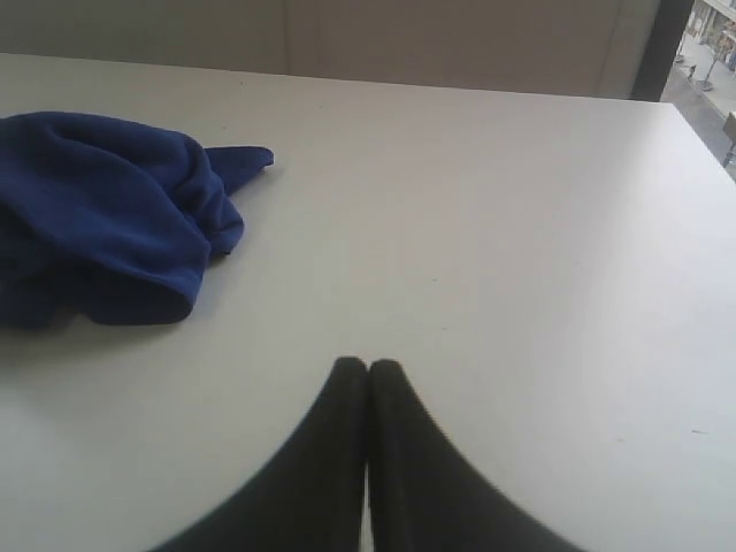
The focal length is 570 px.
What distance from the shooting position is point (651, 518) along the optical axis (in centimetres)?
26.3

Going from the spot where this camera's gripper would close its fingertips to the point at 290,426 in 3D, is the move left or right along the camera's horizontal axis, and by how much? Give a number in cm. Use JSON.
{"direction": "left", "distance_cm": 4.0}

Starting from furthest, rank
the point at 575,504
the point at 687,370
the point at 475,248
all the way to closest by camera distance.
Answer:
the point at 475,248 → the point at 687,370 → the point at 575,504

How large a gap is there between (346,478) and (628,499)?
0.248m

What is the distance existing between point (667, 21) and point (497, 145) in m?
0.691

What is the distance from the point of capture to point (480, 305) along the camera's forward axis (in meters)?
0.381

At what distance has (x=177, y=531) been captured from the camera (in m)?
0.253

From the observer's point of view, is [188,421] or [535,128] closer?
[188,421]

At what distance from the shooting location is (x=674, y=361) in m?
0.343

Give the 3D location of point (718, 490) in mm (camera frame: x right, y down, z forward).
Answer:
(169, 115, 274)

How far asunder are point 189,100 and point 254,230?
297 mm

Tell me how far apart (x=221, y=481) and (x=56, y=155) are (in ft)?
0.708

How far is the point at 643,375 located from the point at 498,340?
8.3cm

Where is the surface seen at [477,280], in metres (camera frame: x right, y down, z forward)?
(0.079, 0.021, 0.402)

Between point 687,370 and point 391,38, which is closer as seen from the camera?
point 687,370

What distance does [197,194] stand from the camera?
39.9 cm

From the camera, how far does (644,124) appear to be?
2.068 feet

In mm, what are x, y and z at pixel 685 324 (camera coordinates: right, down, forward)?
(206, 48, 369)

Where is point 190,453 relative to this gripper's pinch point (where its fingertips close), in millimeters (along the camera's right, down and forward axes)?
(-87, 69, 164)

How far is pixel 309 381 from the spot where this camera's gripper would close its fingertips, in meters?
0.210

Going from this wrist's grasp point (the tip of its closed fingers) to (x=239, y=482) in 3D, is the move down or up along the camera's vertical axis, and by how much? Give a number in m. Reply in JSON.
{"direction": "down", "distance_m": 0.079}

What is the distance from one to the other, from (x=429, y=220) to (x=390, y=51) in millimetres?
637

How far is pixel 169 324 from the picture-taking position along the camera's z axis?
1.177ft

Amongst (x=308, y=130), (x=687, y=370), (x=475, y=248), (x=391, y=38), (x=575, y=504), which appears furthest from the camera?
(x=391, y=38)

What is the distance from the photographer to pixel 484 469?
0.280 m

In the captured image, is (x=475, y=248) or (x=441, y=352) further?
(x=475, y=248)

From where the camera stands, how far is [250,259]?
0.416m
